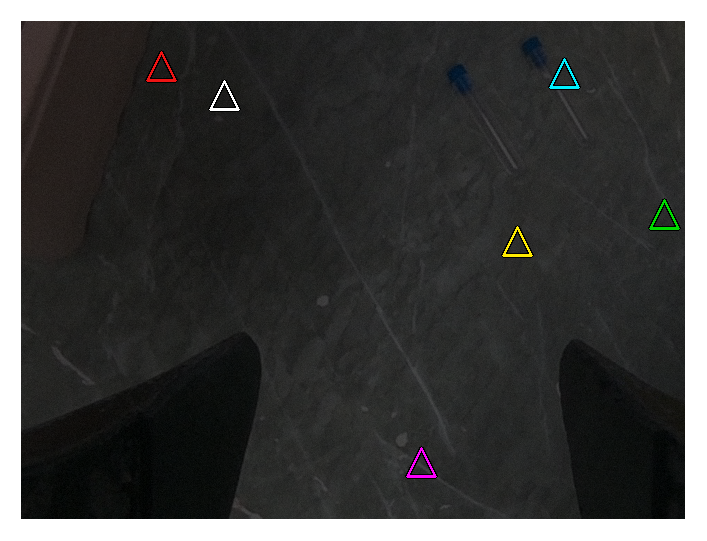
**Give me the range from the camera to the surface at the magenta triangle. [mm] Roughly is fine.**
353

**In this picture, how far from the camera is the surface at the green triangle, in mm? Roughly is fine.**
398

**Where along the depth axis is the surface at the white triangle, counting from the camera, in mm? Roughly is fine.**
393

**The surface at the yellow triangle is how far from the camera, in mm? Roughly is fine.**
386

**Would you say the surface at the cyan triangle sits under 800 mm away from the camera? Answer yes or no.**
yes

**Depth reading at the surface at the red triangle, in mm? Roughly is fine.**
394

